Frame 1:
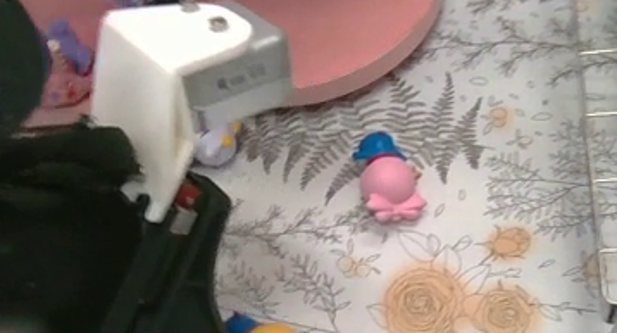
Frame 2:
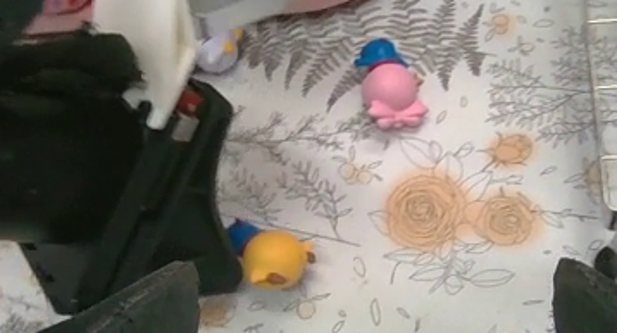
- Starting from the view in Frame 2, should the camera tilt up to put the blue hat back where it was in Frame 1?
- Yes
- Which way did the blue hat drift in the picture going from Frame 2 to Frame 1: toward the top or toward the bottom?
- Toward the bottom
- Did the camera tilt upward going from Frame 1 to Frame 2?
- No
